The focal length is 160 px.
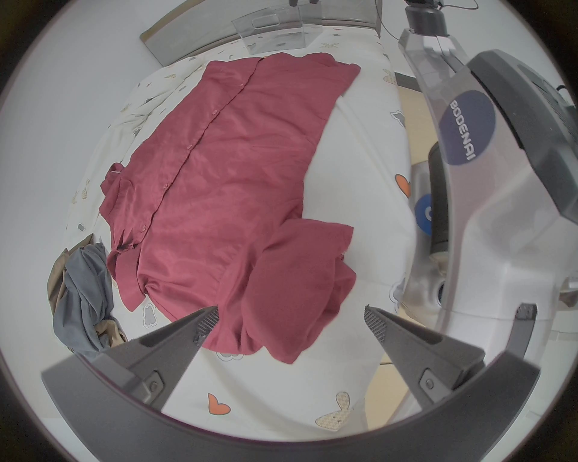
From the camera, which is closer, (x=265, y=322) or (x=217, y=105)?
(x=265, y=322)

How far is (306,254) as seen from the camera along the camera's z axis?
0.117 meters

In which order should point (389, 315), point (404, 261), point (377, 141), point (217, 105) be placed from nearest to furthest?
point (389, 315)
point (404, 261)
point (377, 141)
point (217, 105)

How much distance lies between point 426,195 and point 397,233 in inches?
8.86

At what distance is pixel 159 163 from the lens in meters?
0.273

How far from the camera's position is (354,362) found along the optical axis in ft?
0.448

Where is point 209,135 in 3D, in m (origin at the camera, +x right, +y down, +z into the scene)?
(-0.153, -0.186, 0.252)

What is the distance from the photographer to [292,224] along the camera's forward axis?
133 mm

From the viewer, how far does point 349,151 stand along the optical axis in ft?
0.631

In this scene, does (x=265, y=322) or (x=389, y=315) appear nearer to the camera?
(x=389, y=315)

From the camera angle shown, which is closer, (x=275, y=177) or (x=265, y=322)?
(x=265, y=322)

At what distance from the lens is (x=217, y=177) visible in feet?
0.721

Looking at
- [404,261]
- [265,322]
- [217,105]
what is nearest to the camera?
[265,322]

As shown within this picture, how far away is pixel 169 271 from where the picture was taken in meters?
0.182

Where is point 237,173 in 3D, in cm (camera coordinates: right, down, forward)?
(-7.3, -8.3, 21.1)

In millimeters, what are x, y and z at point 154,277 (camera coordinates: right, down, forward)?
(-199, 68, 181)

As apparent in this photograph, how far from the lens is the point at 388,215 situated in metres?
0.165

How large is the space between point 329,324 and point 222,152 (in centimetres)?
28.9

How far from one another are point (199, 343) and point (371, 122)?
0.325 m

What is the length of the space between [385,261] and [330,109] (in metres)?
0.233

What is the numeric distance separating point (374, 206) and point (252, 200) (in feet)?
0.483

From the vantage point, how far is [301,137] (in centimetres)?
19.6

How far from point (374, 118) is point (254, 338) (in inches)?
13.14
